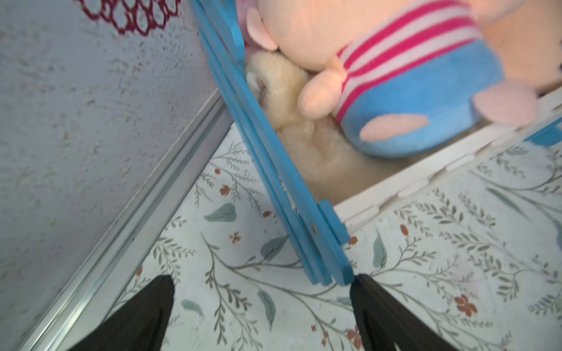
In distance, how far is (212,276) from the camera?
0.175 metres

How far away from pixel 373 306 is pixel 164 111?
0.289 meters

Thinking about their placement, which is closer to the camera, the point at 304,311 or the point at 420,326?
the point at 420,326

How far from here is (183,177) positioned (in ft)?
0.789

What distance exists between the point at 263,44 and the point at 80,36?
0.494ft

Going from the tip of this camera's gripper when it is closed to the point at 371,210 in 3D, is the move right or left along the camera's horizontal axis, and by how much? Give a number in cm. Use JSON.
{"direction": "right", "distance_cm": 5.0}

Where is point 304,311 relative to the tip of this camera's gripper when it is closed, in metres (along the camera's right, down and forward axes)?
(0.029, 0.053, 0.063)

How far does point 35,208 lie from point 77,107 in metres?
0.094

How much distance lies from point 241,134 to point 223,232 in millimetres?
109

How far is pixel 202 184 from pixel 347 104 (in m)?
0.164

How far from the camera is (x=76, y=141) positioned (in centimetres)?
18.4

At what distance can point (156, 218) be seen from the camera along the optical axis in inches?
8.40

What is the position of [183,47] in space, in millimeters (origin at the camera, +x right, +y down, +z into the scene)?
(-111, -154, 256)

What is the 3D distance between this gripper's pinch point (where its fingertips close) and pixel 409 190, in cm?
8.2

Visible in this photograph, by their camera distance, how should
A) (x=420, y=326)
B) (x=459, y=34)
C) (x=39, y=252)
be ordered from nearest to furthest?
(x=420, y=326), (x=459, y=34), (x=39, y=252)

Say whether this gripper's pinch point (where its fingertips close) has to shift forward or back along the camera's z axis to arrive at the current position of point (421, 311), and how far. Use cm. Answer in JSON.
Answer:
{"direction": "back", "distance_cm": 2.9}

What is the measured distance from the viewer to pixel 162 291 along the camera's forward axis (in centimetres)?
7.9

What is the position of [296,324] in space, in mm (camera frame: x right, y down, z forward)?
(22, 111, 155)

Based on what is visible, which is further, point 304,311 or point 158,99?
point 158,99

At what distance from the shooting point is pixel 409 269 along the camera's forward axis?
16.5cm

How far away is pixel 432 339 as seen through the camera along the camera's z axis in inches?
2.46

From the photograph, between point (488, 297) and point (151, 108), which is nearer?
point (488, 297)

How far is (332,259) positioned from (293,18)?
0.135 m

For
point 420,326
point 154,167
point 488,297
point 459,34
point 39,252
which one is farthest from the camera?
point 154,167

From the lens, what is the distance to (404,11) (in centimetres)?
10.4

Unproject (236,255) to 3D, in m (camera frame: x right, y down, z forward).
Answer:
(-0.029, 0.070, 0.182)

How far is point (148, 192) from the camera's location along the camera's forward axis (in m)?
0.243
